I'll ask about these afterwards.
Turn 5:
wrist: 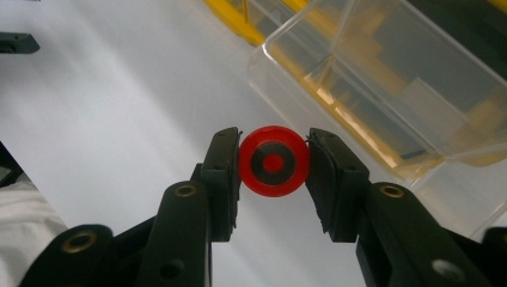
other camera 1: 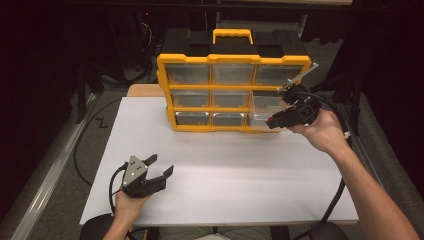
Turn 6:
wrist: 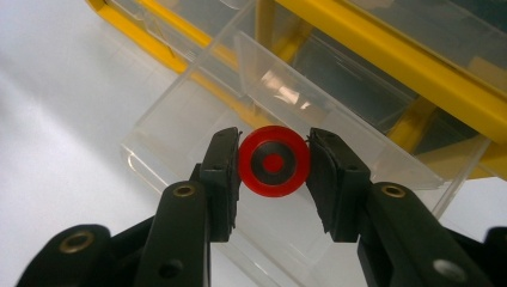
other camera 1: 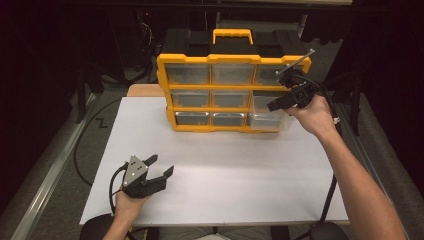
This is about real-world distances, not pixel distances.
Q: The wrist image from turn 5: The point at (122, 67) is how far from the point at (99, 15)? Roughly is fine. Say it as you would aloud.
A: Nine centimetres
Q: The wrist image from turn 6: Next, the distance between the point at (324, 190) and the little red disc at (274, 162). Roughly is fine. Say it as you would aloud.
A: Two centimetres
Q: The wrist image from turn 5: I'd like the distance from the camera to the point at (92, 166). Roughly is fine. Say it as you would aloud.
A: Thirty-one centimetres
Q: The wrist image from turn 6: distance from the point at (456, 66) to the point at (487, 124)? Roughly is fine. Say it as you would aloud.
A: Three centimetres
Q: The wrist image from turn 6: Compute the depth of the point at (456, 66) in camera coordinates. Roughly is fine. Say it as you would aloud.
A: Nine centimetres
